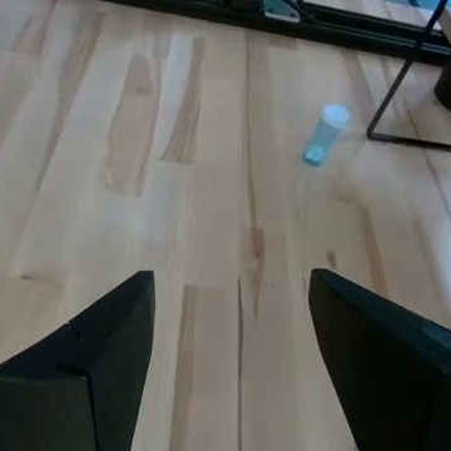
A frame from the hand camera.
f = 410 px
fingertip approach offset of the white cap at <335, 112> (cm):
30
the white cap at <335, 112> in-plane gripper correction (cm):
right by 11, up by 2
